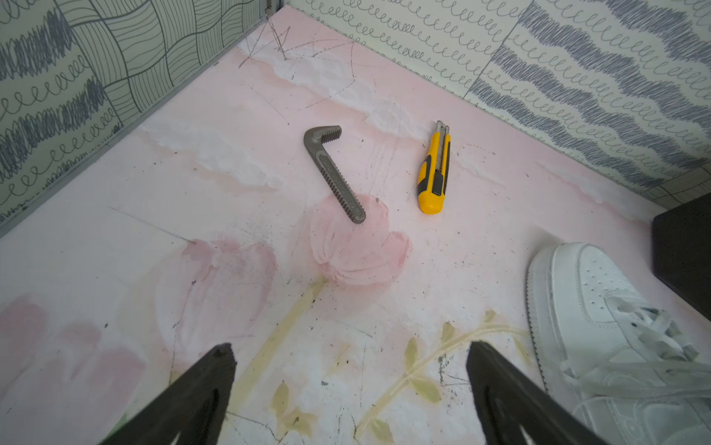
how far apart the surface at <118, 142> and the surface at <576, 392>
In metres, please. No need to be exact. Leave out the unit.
0.46
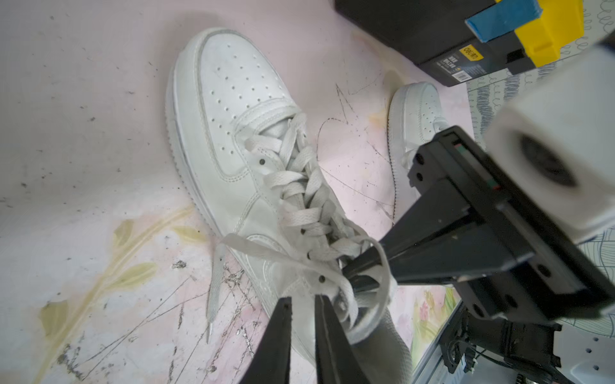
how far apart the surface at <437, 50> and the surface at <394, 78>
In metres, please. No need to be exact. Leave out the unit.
0.08
